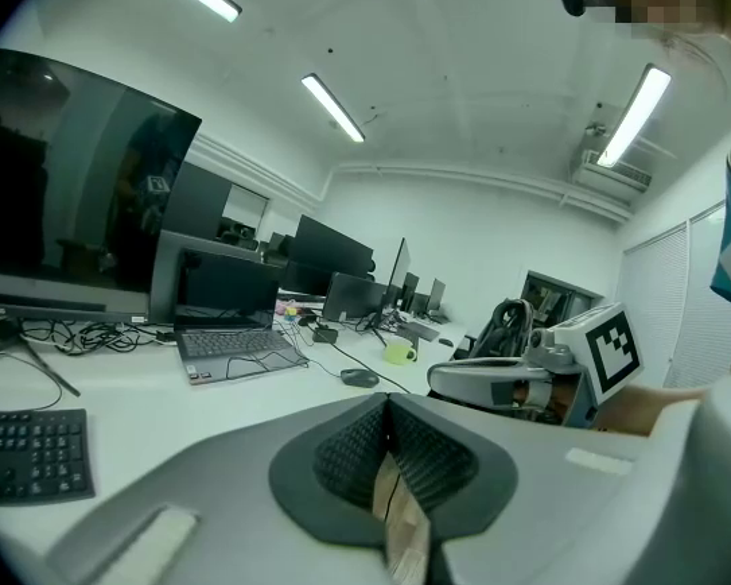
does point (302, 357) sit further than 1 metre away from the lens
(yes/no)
no
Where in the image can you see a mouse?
(360, 378)
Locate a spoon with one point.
I can't tell, because I don't see any spoon.
